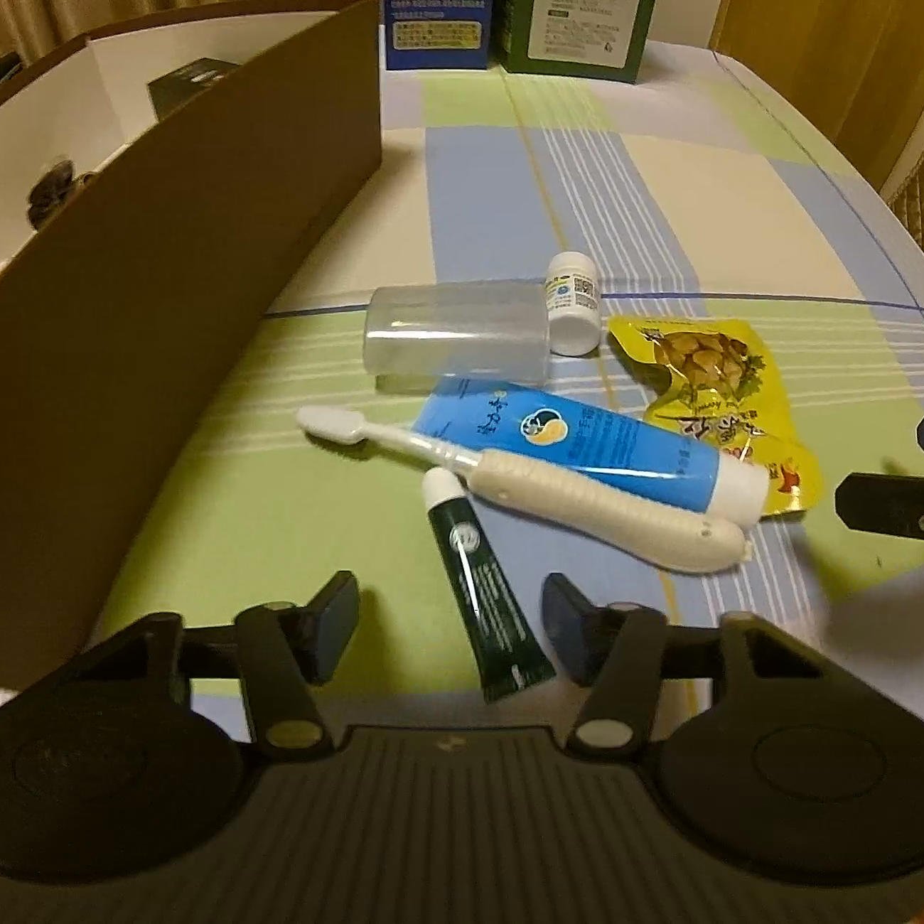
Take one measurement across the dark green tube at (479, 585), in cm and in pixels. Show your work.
Physical size ≈ 8.2 cm
Opposite edges: (431, 469), (522, 689)
Apparent size = sqrt((522 - 431)^2 + (689 - 469)^2) = 238 px
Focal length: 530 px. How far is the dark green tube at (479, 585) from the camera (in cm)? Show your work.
Depth = focal length * physical size / apparent size = 530 * 8.2 / 238 = 18.3 cm
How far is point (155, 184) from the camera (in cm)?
13.2
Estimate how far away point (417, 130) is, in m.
0.32
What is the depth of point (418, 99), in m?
0.35
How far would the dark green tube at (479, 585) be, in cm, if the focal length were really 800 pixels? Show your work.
Depth = focal length * physical size / apparent size = 800 * 8.2 / 238 = 27.6 cm
